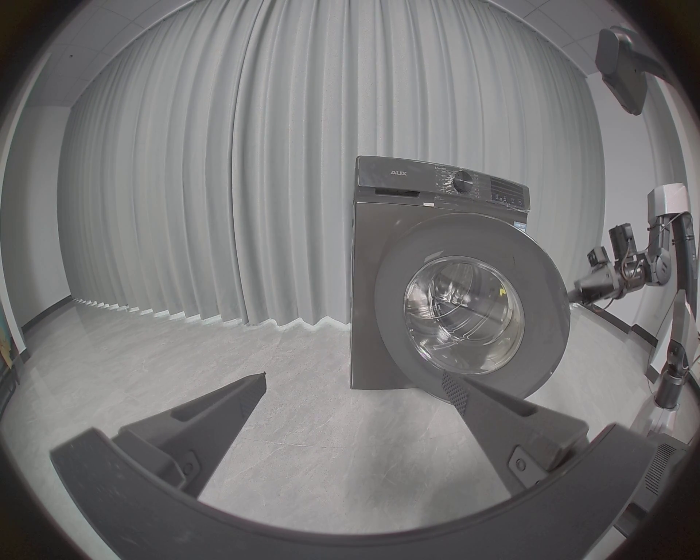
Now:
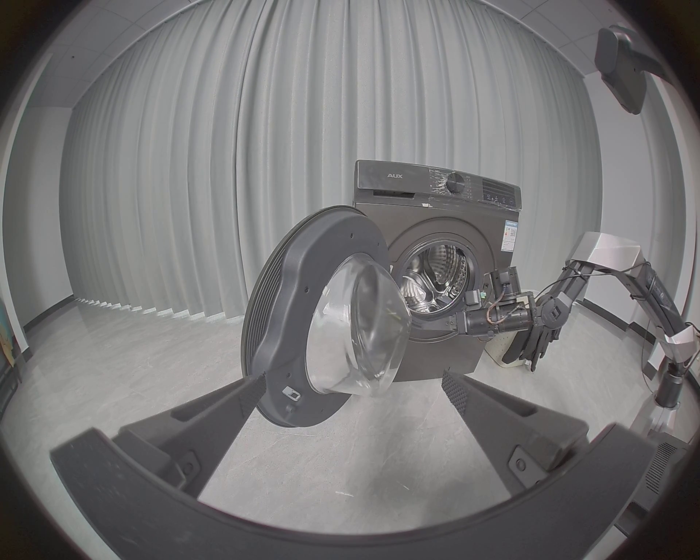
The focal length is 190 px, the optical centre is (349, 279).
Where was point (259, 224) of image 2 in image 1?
[256, 224]
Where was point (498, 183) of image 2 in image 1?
[506, 182]
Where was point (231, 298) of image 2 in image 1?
[227, 300]
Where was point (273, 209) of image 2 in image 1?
[271, 208]
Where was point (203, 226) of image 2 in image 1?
[198, 226]
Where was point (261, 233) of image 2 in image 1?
[258, 234]
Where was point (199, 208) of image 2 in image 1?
[194, 208]
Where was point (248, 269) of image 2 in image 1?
[244, 270]
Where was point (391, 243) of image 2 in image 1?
[394, 245]
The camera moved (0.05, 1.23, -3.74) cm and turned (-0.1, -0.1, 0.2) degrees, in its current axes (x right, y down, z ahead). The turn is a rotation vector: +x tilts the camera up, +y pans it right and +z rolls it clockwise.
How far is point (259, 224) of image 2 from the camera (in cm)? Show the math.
Same point in image 1: (256, 224)
Lens distortion: too large to triangulate
Depth by eye ≈ 102.4 cm
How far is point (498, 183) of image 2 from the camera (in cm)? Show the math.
Same point in image 1: (506, 182)
Lens distortion: too large to triangulate
Depth by eye ≈ 48.0 cm
